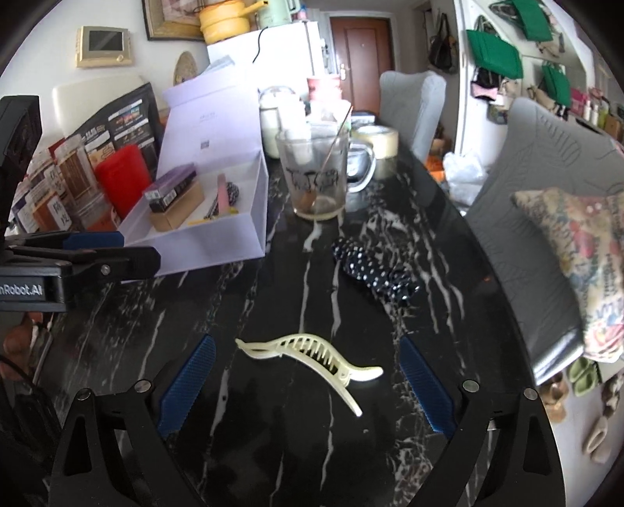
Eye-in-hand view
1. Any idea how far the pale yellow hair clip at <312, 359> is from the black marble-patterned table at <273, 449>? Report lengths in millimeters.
74mm
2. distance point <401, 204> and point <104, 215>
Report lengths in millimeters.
474mm
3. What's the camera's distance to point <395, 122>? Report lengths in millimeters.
655mm
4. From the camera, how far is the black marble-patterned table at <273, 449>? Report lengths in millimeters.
130mm
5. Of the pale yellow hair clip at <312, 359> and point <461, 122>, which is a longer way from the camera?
Point <461, 122>
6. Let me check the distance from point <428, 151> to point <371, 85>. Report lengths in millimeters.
3484mm
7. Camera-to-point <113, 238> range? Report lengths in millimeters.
156mm
